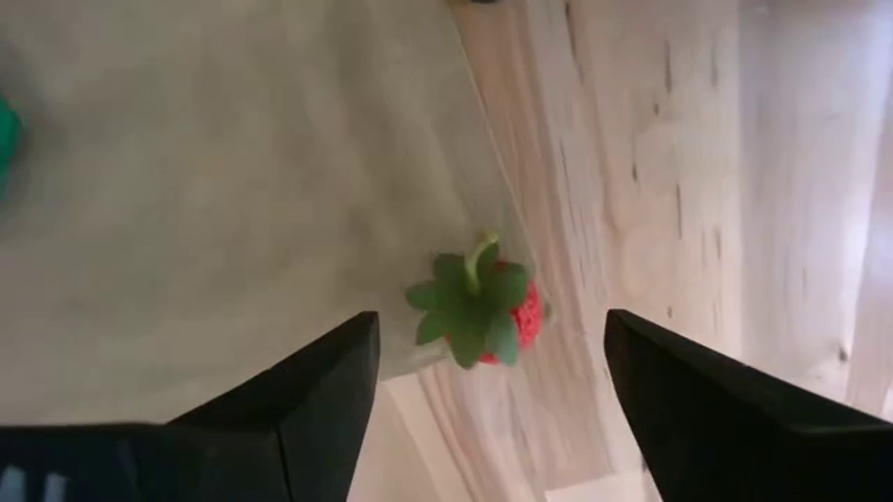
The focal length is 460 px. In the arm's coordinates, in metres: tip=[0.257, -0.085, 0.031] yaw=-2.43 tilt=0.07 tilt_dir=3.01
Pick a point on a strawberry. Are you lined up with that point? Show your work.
Strawberry: pixel (479, 301)
Going straight down, the gripper lands at: (484, 279)
Error right in the image ≈ -0.002 m
Error up in the image ≈ -0.007 m
Image right, in the arm's axes = (cos(yaw), sin(yaw)) = (cos(-2.43), sin(-2.43)) = (-0.757, -0.653)
Image up, in the arm's axes = (-sin(yaw), cos(yaw)) = (0.653, -0.757)
Move = error right · image right + error up · image up = -0.002 · (-0.757, -0.653) + (-0.007) · (0.653, -0.757) = (-0.003, 0.007) m
New position = tip + move = (0.257, -0.085) + (-0.003, 0.007) = (0.254, -0.078) m
Length of the move = √((-0.003)² + 0.007²) = 0.008 m
Lined up (within 0.02 m)? 0.008 < 0.02, so yes
